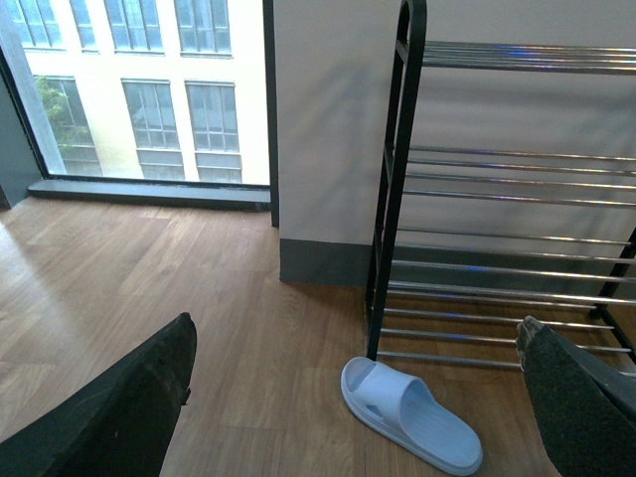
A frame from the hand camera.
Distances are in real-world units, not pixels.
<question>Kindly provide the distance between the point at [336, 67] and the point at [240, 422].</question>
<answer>Best guess: 56.8 centimetres.</answer>
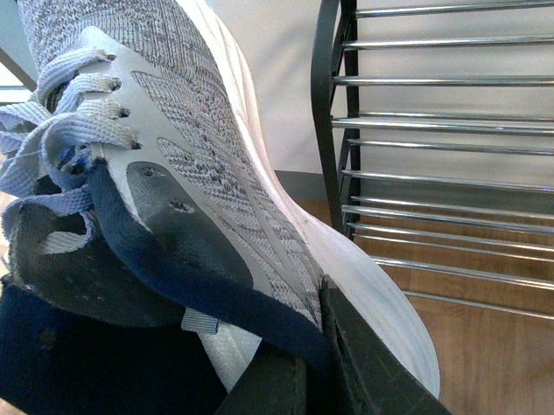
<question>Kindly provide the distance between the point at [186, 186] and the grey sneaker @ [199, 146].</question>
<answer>Best guess: 1.7 centimetres.</answer>
